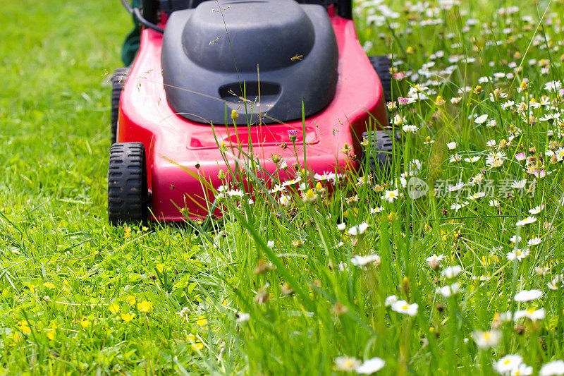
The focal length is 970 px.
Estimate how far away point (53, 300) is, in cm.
136.2
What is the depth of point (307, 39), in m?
1.665
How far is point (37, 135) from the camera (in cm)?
206.8
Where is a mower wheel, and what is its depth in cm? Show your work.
Location: (127, 184)
Edges: (127, 142), (127, 221)
Apparent size = 221 - 142 = 79 px
Physical size ≈ 12.5 cm
Depth = focal length · physical size / apparent size = 970 · 12.5 / 79 = 153.5 cm
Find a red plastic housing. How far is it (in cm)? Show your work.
Location: (201, 143)
Edges: (119, 141), (383, 103)
Apparent size = √((383 - 119)² + (141 - 103)²) = 267 px
Physical size ≈ 44.2 cm
Depth = focal length · physical size / apparent size = 970 · 44.2 / 267 = 160.6 cm
